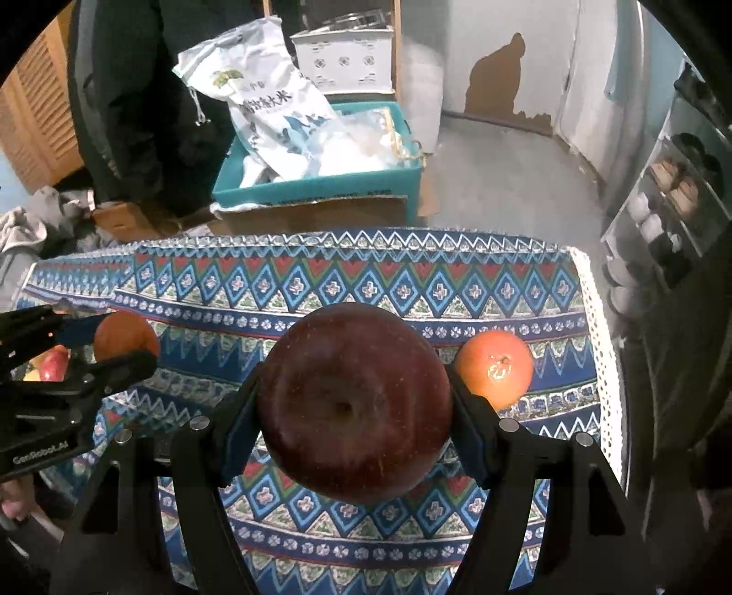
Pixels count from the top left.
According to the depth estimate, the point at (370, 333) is 3.2 in from the camera.
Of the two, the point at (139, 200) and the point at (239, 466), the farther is the point at (139, 200).
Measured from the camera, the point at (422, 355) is 3.1 in away.
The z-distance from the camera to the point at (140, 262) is 11.6 in.
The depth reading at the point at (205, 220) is 28.6 in.
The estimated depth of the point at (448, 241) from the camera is 11.0 in.
